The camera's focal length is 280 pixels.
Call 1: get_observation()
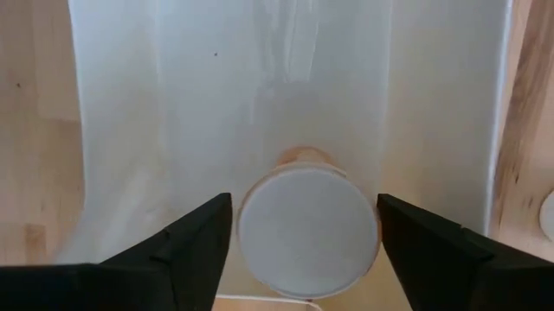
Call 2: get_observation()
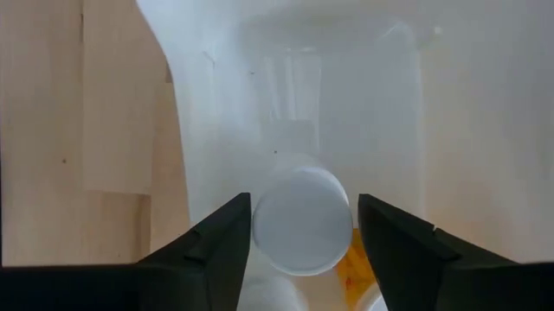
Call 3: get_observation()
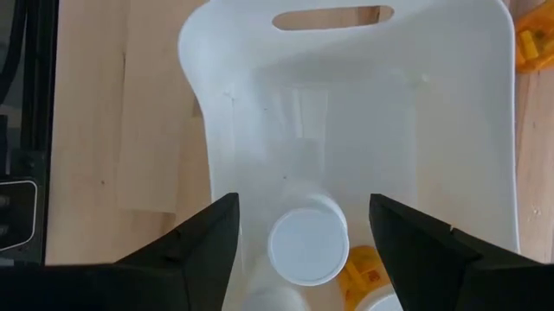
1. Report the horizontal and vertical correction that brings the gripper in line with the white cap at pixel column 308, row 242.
right by 0.1 centimetres; down by 1.9 centimetres
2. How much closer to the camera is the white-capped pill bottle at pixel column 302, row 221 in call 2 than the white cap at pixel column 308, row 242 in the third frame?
2.5 centimetres
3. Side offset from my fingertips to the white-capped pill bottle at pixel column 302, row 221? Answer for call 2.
left by 0.4 centimetres
